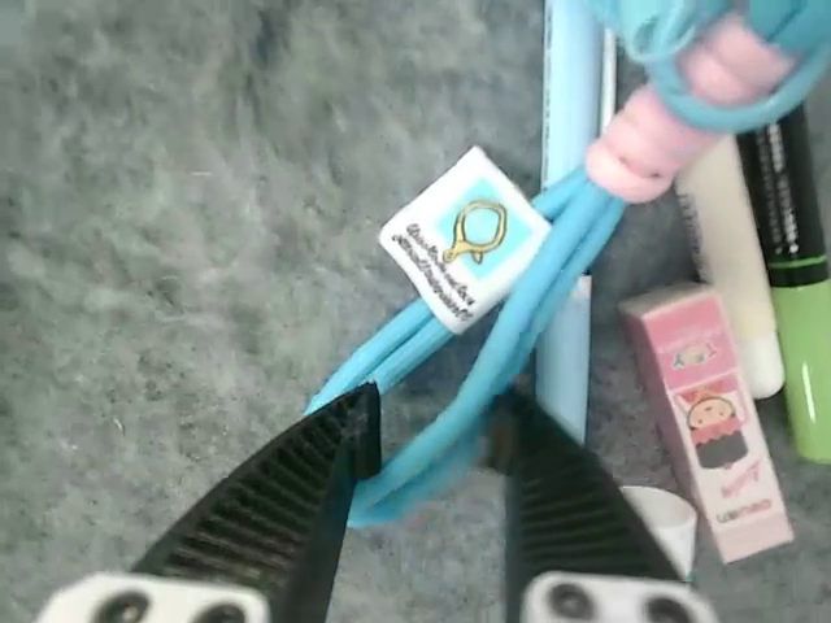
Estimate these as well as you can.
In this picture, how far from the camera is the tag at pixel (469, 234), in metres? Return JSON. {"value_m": 0.121}
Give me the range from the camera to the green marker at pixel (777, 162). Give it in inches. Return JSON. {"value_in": 4.6}
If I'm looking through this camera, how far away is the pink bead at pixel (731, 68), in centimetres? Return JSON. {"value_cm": 8.3}
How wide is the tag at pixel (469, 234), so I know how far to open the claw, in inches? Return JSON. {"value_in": 1.1}
